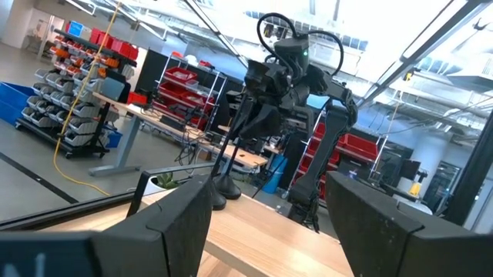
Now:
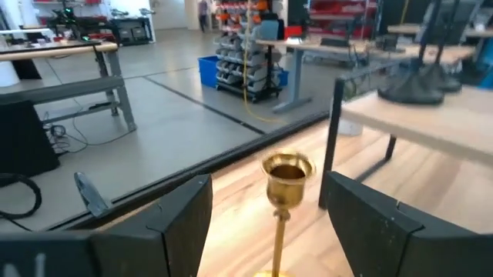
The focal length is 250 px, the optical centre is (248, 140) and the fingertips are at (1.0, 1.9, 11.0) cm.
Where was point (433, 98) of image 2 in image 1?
[219, 203]
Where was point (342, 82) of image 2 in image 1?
[147, 176]
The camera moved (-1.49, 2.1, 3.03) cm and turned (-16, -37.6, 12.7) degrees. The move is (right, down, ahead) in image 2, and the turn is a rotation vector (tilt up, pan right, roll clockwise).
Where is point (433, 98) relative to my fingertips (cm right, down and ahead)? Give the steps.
In image 1: (219, 203)
Lens distortion: small, but the shift is too small to rely on once the turn is undone
Depth by eye ≈ 26.8 cm
Right of the camera ≈ 20.0 cm
Down from the camera ≈ -4.6 cm
Offset = (right, down, depth) − fingertips = (20.0, -4.6, 26.8) − (1.0, 1.9, 11.0) = (19.0, -6.5, 15.8) cm
Is that point where the fingertips would close? no
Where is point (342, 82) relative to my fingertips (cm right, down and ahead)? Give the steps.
In image 1: (147, 176)
Lens distortion: small
Corrected for the turn = (147, 176) rotated by (16, 37.6, -12.7) degrees = (320, 106)
Parallax in y = 106 − 82 = 24 px
Pixels from centre = 106 − 140 = -34 px
Depth = (focal length × move down − pixels from centre × move ahead) / parallax = (250 × 2.1 − (-34) × 3.03) / 24 = (525 − (-103.02)) / 24 = 628.02 / 24 = 26.2 cm
Right of the camera = (x − centre x) × depth / focal length = (342 − 248) × 26.2 / 250 = 9.9 cm
Down from the camera = (y − centre y) × depth / focal length = (82 − 140) × 26.2 / 250 = -6.1 cm
Offset = (right, down, depth) − fingertips = (9.9, -6.1, 26.2) − (1.0, 1.9, 11.0) = (8.9, -8.0, 15.2) cm
Is that point where the fingertips would close? no
